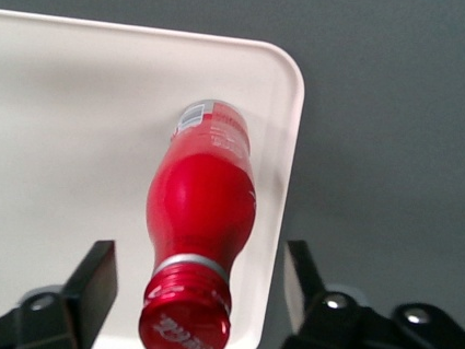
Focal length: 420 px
Q: Work out how much the end effector should move sideways and vertically to point at the tray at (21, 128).
(A) left: 13 cm, down: 2 cm
(B) right: 13 cm, down: 2 cm
(C) left: 13 cm, up: 2 cm
(D) right: 13 cm, up: 2 cm
A: (C) left: 13 cm, up: 2 cm
Q: Work out how much the end effector should move sideways and vertically to point at the bottle. Roughly is fine.
A: Right: 0 cm, up: 2 cm.
Q: Along the tool's pointing axis, how far past the tip is the tray?
(A) 26 cm
(B) 8 cm
(C) 14 cm
A: (C) 14 cm
